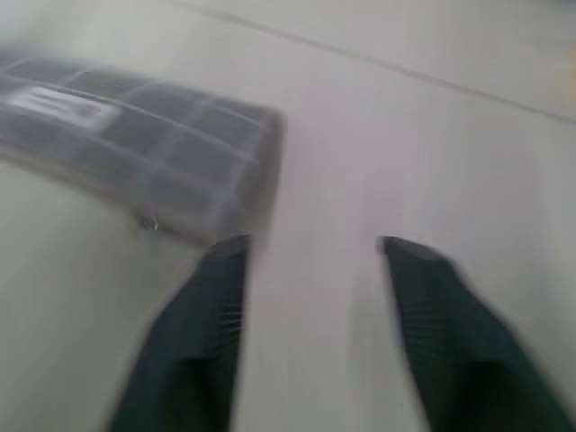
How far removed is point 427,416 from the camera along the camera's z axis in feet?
0.239

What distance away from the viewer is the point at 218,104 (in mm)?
215

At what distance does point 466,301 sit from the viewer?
68mm

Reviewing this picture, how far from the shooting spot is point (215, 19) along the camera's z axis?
0.319 metres

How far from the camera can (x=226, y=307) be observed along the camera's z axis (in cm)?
7.1

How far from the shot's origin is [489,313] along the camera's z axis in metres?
0.067

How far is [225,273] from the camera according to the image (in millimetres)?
77
